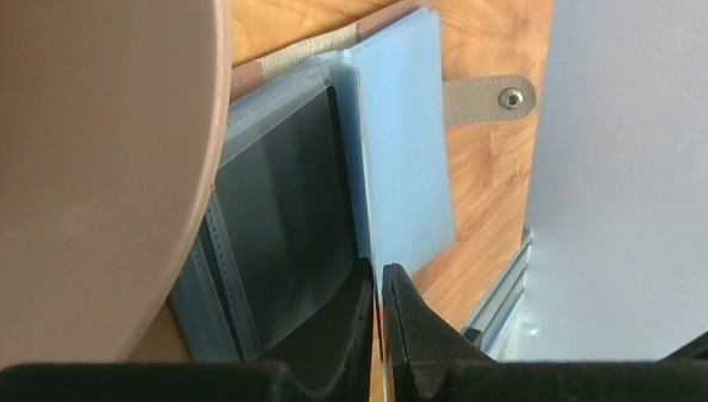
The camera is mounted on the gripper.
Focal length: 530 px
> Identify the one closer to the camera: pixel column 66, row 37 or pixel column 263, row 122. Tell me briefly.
The closer one is pixel column 66, row 37.
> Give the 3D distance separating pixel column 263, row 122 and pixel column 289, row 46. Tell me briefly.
2.5 cm or so.
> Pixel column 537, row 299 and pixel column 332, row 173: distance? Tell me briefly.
Roughly 49.9 cm in a straight line.
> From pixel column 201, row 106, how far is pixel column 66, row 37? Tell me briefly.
I'd say 2.4 cm.
